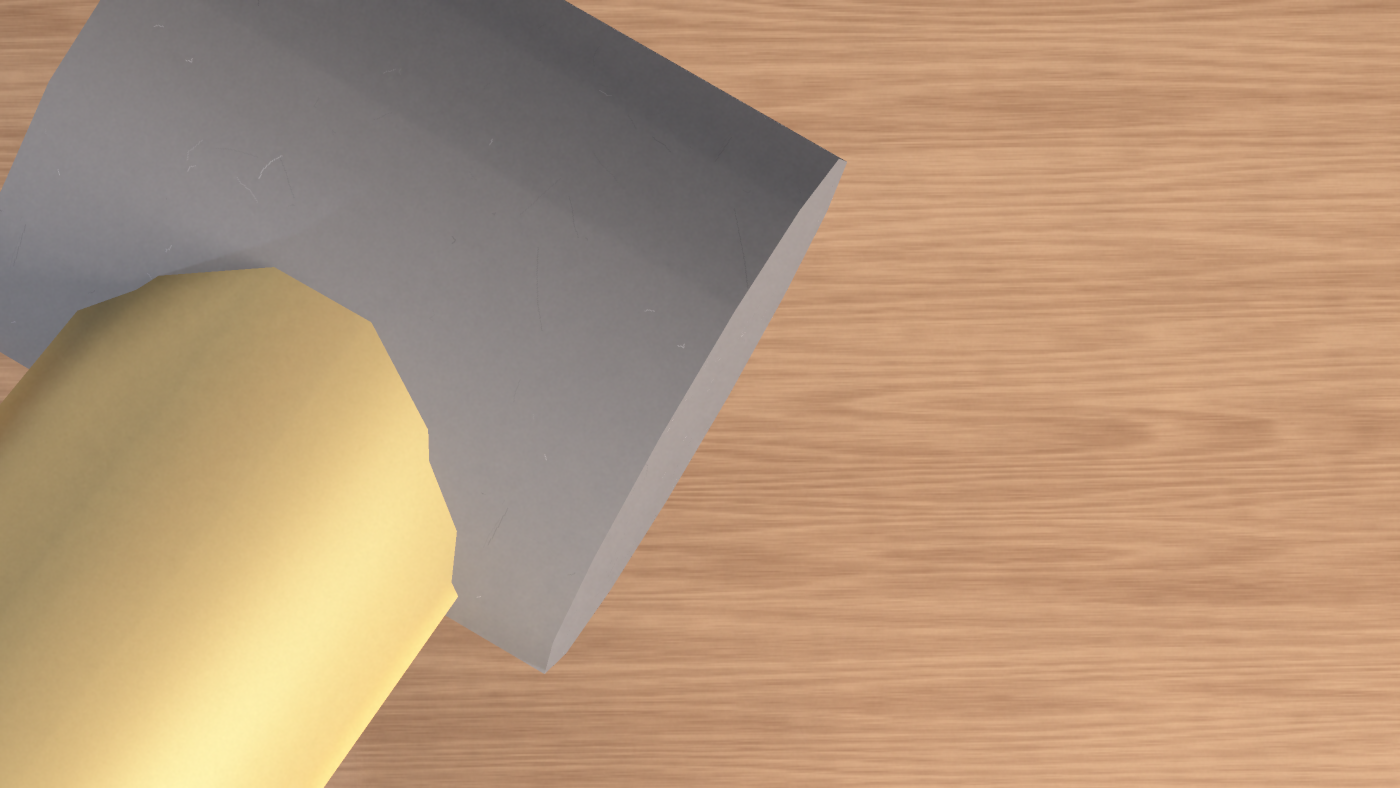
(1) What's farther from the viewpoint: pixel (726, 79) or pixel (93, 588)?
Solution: Pixel (726, 79)
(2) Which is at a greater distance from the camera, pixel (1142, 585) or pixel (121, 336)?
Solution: Pixel (1142, 585)
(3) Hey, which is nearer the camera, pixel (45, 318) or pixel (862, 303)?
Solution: Pixel (45, 318)
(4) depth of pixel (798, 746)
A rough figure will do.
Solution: Around 1.7 m
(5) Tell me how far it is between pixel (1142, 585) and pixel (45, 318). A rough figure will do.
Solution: Around 1.4 m
